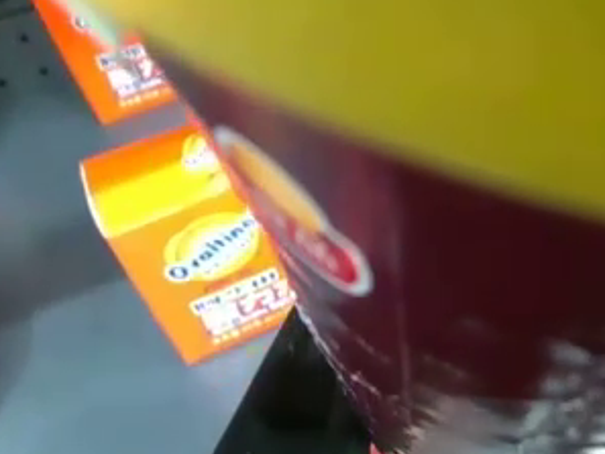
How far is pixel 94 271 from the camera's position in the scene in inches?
14.00

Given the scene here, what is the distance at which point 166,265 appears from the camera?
0.817 feet

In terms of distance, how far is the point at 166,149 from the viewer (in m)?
0.247

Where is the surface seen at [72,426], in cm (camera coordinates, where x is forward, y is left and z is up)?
(30.7, 9.7, -8.7)

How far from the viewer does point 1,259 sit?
369mm

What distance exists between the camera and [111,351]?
32.7 centimetres

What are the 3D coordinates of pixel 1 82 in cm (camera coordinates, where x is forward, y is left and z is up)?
(44.2, 17.4, 8.5)

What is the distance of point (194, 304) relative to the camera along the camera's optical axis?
27.4 centimetres

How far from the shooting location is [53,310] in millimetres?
346

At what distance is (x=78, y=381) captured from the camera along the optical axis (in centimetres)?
32.0

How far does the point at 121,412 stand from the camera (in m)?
0.308

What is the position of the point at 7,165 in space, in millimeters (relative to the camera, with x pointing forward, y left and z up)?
(413, 160, 33)
